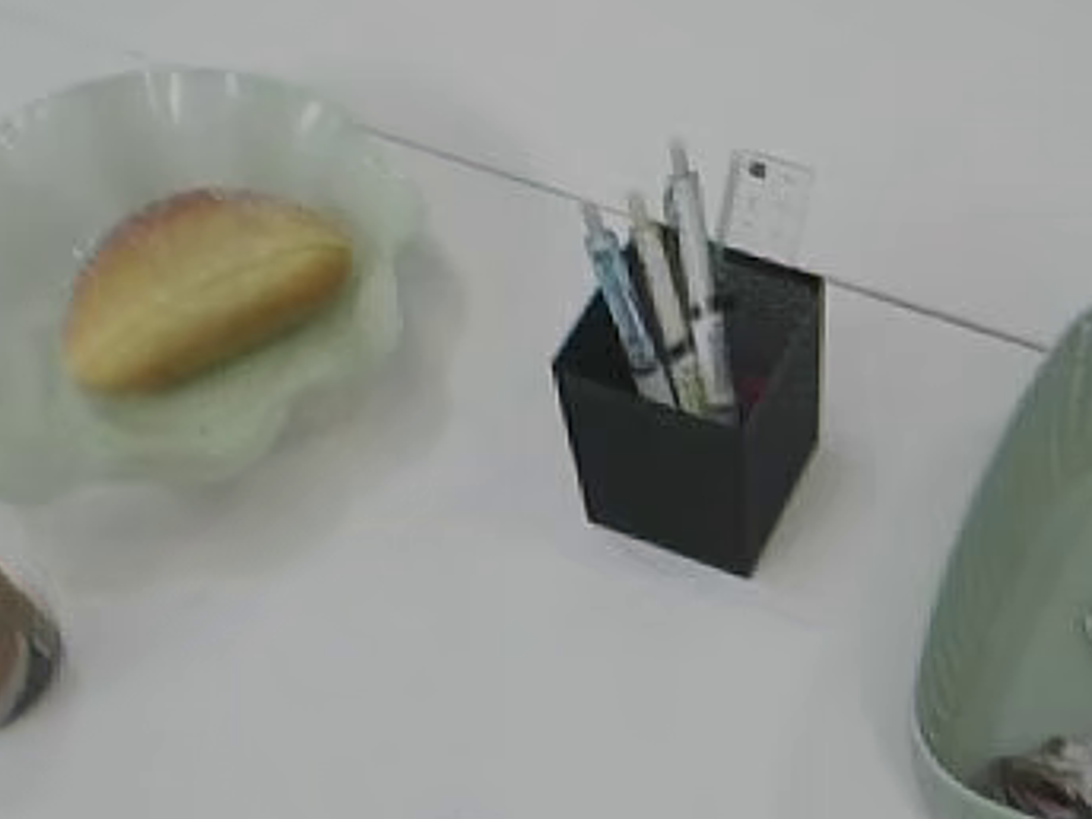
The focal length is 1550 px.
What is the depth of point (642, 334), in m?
0.543
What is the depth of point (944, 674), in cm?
53.2
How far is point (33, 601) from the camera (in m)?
0.608
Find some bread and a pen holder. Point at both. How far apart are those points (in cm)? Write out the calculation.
Bread: at (204, 274), depth ~ 61.3 cm
Pen holder: at (699, 487), depth ~ 55.3 cm
Gap across the image ~ 21.4 cm
Depth gap = 61.3 - 55.3 = 6.0 cm
Total distance = sqrt(gap across the image**2 + depth gap**2) = sqrt(21.4**2 + 6.0**2) = 22.2 cm
